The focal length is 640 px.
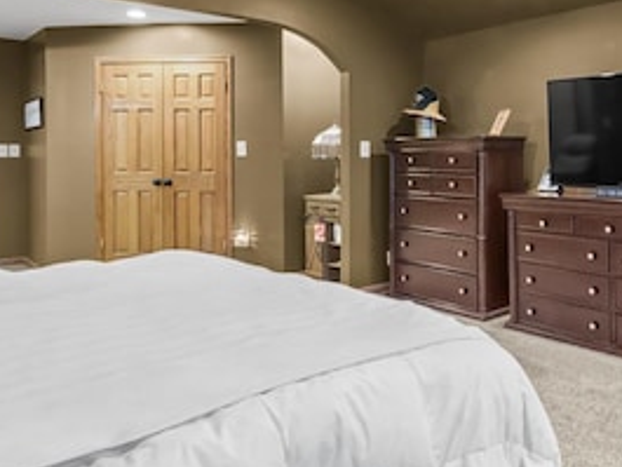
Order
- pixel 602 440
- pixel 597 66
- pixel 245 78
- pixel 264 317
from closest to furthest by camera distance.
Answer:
pixel 264 317
pixel 602 440
pixel 597 66
pixel 245 78

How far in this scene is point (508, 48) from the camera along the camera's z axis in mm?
4573

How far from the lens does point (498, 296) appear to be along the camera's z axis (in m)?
4.45

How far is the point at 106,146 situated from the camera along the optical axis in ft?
21.3

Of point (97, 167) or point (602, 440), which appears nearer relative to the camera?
point (602, 440)

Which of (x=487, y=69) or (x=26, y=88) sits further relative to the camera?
(x=26, y=88)

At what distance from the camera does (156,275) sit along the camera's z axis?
2407mm

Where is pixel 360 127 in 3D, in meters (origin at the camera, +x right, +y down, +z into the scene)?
(0.40, -0.82, 4.94)

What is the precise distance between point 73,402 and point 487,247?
11.3ft

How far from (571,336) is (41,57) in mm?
5738

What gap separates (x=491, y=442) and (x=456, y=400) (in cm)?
14

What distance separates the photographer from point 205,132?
6311 mm

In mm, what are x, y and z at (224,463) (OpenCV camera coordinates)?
(-125, 372, 1179)

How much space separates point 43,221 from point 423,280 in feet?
12.8

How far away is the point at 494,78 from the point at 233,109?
2.55 meters

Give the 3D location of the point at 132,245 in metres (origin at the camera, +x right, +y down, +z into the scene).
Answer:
(-1.57, 0.06, 6.61)

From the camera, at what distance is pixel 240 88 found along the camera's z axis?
6177mm

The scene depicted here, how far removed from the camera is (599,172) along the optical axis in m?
3.66

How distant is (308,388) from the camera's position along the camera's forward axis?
51.6 inches

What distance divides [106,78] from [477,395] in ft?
19.0

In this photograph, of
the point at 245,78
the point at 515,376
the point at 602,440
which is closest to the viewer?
the point at 515,376

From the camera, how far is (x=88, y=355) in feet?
5.16

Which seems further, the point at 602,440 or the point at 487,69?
the point at 487,69
